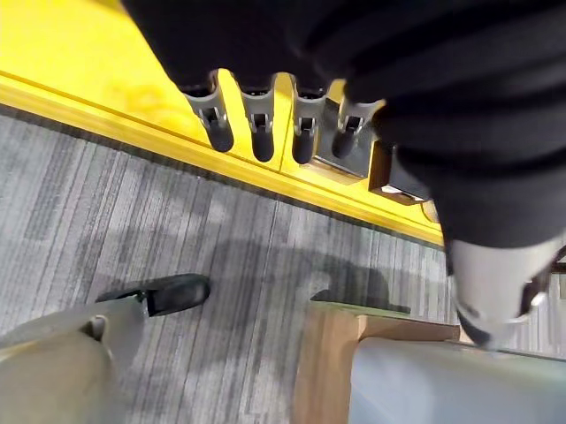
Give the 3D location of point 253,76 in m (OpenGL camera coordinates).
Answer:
(-0.012, 0.049, -0.090)

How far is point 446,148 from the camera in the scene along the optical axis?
97 millimetres

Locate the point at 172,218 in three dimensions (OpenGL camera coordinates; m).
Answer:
(-0.256, 0.021, -0.607)

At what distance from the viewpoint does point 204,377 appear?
596mm

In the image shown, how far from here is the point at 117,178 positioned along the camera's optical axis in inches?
22.82

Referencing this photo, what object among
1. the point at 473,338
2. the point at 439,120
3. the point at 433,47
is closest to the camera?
the point at 433,47

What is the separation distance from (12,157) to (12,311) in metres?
0.283

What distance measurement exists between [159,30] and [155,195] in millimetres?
584

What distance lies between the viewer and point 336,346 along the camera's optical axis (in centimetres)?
63.2

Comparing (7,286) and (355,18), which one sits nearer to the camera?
(355,18)

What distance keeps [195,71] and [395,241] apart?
83.5cm

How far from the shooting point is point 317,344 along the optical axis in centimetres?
67.0

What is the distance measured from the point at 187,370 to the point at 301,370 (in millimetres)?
271

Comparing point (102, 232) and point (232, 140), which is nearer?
point (232, 140)

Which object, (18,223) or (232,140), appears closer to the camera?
(232,140)

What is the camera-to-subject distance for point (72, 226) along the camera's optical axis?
0.542 m

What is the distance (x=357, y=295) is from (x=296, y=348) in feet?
0.723

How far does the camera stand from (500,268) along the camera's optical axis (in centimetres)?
10.2

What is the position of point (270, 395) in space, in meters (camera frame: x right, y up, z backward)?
(-0.043, -0.382, -0.632)

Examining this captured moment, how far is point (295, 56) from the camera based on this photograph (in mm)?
77

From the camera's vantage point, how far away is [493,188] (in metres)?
0.094

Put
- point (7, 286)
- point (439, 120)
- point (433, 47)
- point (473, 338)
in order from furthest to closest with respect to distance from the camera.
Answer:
point (7, 286), point (473, 338), point (439, 120), point (433, 47)

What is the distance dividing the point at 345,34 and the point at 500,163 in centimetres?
6.9
